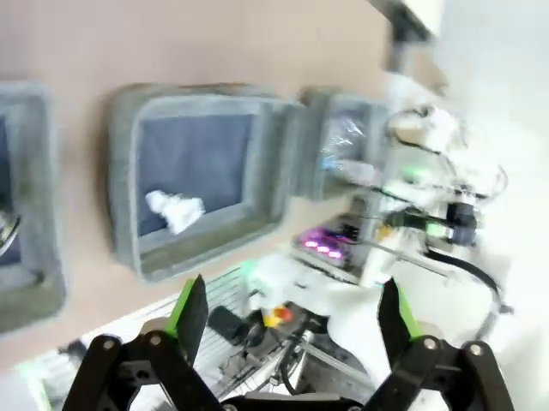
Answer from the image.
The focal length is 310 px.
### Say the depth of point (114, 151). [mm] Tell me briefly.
The z-distance from the camera to point (114, 151) is 335 millimeters.

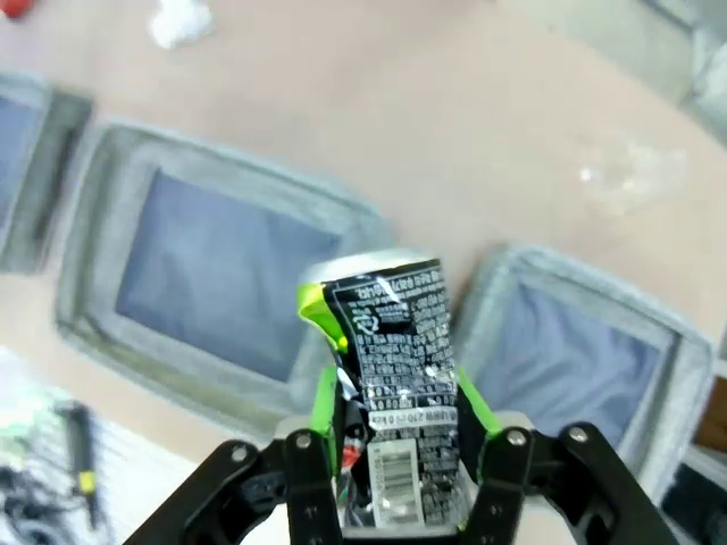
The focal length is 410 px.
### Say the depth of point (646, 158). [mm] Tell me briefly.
The z-distance from the camera to point (646, 158) is 379 millimeters.

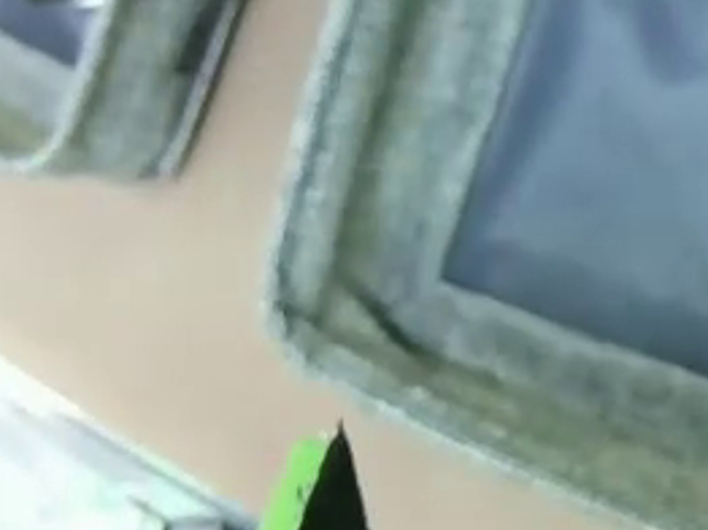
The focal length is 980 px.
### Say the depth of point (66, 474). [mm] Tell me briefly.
The z-distance from the camera to point (66, 474) is 646 millimeters.

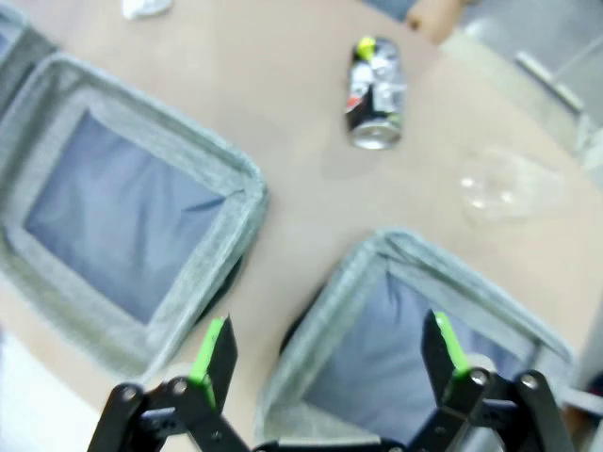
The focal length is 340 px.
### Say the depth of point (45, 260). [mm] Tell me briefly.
The z-distance from the camera to point (45, 260) is 309 millimeters.

